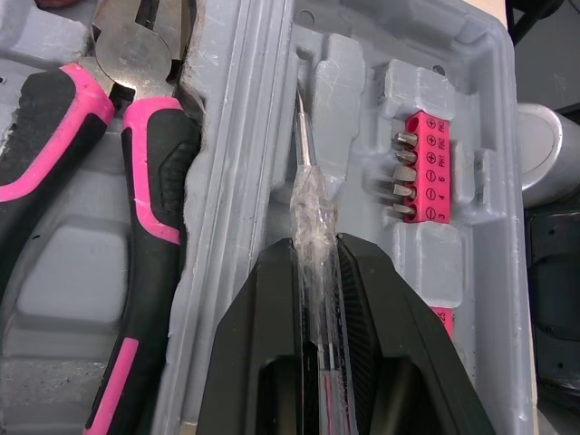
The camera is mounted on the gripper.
pixel (108, 380) camera range (metres)	0.09
pixel (385, 194) camera range (metres)	0.13
pixel (172, 379) camera range (metres)	0.09
pixel (149, 356) camera range (metres)	0.09
pixel (221, 29) camera range (metres)	0.11
pixel (141, 55) camera range (metres)	0.11
